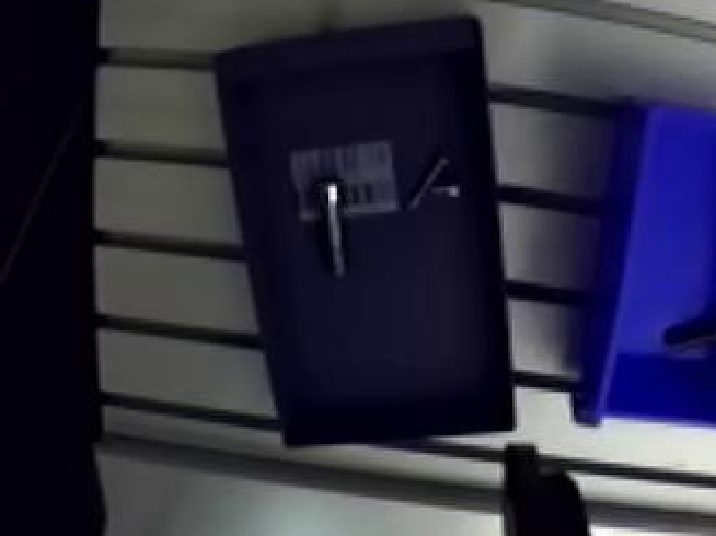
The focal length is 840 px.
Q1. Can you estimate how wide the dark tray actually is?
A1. 125 mm

